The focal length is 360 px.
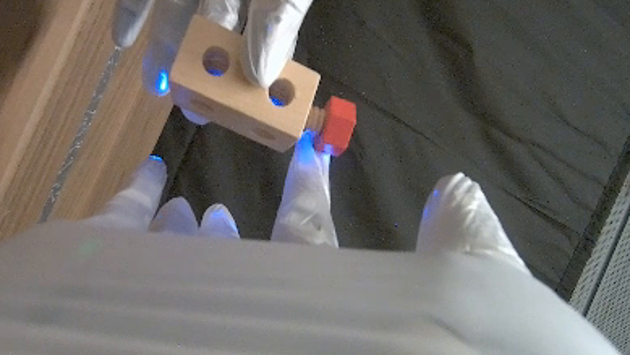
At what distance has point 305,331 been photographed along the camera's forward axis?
2.38 inches

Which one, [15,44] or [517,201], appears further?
[517,201]

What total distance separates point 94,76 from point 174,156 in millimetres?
293

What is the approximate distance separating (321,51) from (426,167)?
28.3 centimetres

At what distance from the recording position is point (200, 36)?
0.153 metres

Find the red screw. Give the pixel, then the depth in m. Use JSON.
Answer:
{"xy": [337, 124], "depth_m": 0.166}

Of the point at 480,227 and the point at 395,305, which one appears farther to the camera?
the point at 480,227

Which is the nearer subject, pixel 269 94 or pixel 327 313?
pixel 327 313

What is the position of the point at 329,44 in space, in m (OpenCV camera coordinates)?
(0.022, -0.225, 0.679)

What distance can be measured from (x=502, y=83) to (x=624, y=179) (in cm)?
30.7

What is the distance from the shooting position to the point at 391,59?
0.704 m

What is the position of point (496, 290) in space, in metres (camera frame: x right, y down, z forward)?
(0.033, 0.020, 0.072)

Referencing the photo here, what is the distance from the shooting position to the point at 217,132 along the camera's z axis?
629 mm

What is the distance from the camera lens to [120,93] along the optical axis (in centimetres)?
39.2

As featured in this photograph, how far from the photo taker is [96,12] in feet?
0.938

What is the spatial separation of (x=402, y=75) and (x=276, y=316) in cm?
69.7

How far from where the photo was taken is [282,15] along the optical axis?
5.90 inches

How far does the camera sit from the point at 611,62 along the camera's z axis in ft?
2.609
